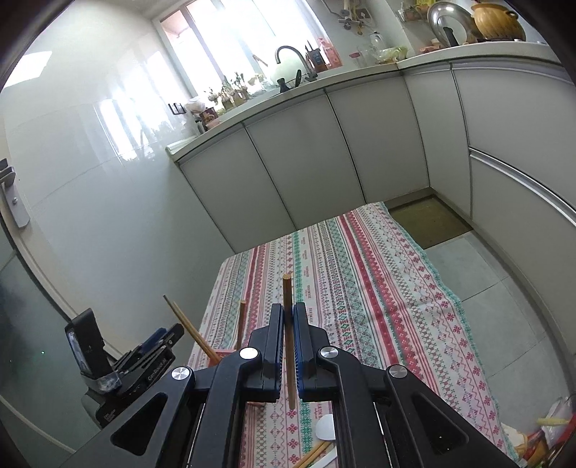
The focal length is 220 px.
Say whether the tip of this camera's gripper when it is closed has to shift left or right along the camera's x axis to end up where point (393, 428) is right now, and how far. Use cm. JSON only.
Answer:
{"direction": "right", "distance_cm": 3.2}

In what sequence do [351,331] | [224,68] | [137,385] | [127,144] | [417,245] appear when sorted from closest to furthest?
[137,385] → [351,331] → [417,245] → [127,144] → [224,68]

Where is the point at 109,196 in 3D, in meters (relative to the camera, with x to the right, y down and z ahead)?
(-0.615, -0.193, 0.554)

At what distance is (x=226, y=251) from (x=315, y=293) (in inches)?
33.72

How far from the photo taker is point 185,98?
3.942ft

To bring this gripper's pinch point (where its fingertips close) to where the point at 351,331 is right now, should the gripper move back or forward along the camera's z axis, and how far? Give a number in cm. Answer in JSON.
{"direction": "forward", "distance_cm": 26.1}

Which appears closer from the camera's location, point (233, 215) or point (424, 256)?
point (424, 256)

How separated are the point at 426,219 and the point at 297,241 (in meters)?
0.75

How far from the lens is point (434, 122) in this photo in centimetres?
69.2

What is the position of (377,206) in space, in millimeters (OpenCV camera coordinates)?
(287, -152, 674)

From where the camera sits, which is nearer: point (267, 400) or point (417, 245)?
point (267, 400)

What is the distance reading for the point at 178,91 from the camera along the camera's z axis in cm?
111.5

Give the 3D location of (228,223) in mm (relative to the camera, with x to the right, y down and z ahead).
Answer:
(-346, -170, 1212)

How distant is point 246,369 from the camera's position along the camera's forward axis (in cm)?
7.2

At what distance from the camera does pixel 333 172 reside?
3.377ft

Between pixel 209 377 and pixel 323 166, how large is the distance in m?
1.07

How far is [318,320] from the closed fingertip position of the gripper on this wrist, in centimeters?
34.3

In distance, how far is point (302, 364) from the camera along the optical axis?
0.246 feet

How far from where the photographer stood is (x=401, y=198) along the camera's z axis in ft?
3.61

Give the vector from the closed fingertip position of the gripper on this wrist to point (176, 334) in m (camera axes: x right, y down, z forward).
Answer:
(-0.154, 0.074, 0.129)

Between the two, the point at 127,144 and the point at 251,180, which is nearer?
the point at 127,144

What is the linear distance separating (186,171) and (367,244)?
38.08 inches

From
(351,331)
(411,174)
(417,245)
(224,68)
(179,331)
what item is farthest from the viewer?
(224,68)

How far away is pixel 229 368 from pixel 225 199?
1148mm

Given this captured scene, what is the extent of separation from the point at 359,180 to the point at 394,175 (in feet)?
0.67

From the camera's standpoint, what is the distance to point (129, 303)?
546mm

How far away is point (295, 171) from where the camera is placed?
1.03 metres
